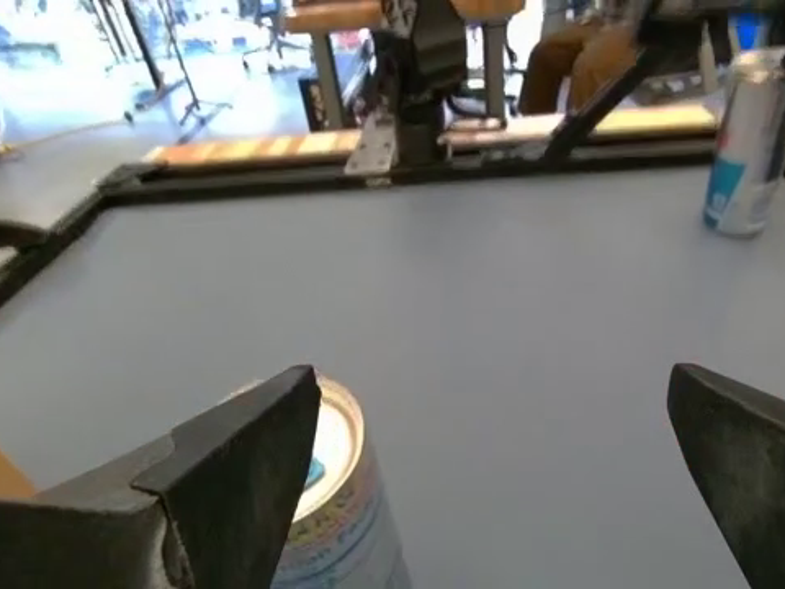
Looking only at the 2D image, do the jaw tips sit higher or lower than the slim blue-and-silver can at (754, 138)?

lower

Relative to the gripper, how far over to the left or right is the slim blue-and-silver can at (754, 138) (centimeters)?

22.9 right

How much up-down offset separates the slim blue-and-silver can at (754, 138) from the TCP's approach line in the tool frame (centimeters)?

3.4 up

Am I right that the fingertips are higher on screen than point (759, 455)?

yes

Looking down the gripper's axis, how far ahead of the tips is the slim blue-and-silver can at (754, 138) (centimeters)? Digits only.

32.9

